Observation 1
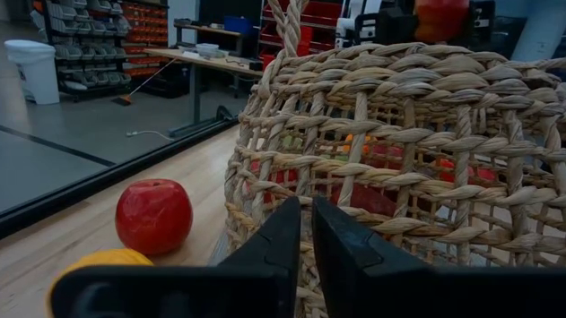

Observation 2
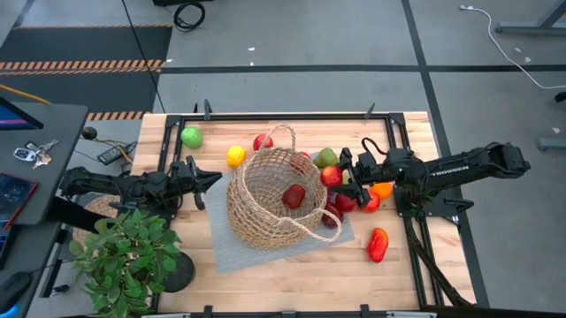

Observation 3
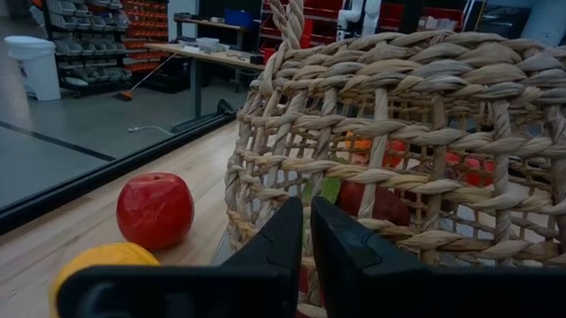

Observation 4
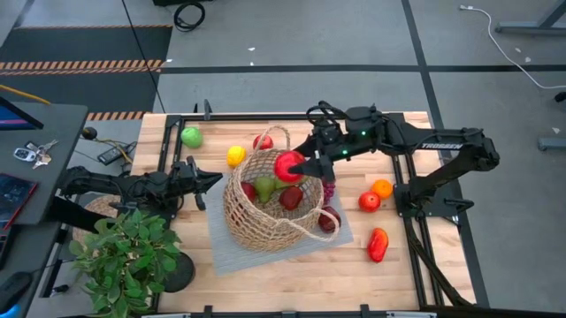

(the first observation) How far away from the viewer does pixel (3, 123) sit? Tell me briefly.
Pixel (3, 123) has a depth from the camera of 2.28m.

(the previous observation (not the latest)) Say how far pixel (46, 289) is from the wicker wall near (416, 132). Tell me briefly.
The real-world distance between pixel (46, 289) and the wicker wall near (416, 132) is approximately 0.32m.

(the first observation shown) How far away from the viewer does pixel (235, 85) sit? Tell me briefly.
The camera is separated from pixel (235, 85) by 4.56m.

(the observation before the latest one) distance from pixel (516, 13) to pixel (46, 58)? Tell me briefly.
Straight-line distance, pixel (516, 13) to pixel (46, 58): 5.15m.

